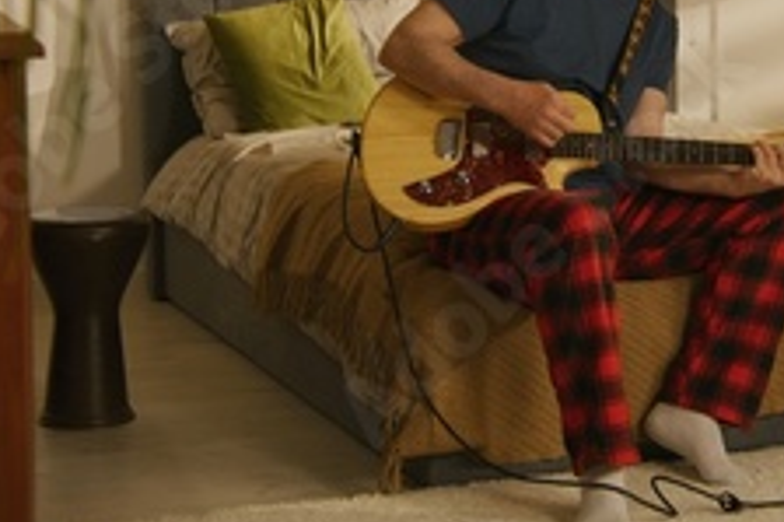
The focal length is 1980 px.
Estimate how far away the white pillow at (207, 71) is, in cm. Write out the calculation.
Endpoints: (182, 20), (225, 134)
True span ≈ 31.4 cm
Span in the image = sqrt((225 - 182)^2 + (134 - 20)^2) = 122 px
Depth = focal length * true span / span in the image = 1980 * 31.4 / 122 = 509.6 cm
